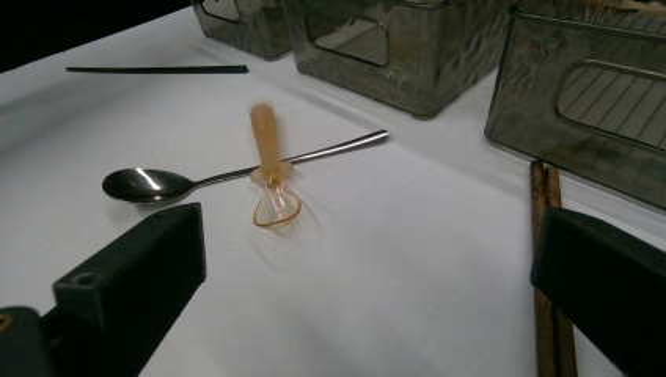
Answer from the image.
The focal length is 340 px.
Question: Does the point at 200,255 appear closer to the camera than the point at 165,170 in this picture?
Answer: Yes

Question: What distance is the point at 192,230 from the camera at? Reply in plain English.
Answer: I'd estimate 84 mm.

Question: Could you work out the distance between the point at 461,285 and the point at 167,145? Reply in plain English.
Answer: 233 mm

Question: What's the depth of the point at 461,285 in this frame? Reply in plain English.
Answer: Looks like 153 mm.

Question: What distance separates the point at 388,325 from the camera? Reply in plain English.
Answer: It's roughly 145 mm from the lens.

